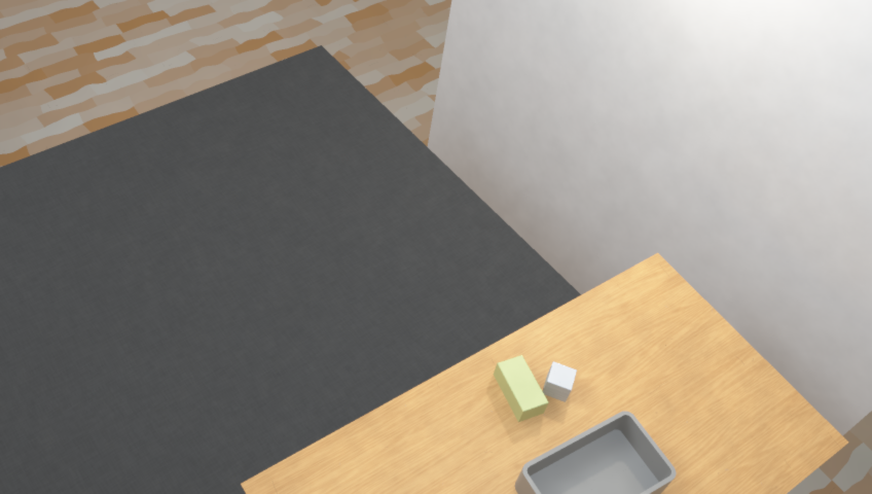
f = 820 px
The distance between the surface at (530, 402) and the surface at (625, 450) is 131 millimeters.
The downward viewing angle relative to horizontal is 50°.
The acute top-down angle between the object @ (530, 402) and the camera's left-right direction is 66°.
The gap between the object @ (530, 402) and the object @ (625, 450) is 56 millimeters.
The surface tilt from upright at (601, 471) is 90°.
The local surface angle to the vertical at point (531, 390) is 90°.
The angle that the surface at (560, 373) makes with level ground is 0°.
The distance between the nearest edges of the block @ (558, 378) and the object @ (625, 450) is 56 millimeters.
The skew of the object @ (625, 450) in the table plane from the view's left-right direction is 31°.
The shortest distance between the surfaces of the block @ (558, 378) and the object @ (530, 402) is 11 millimeters.
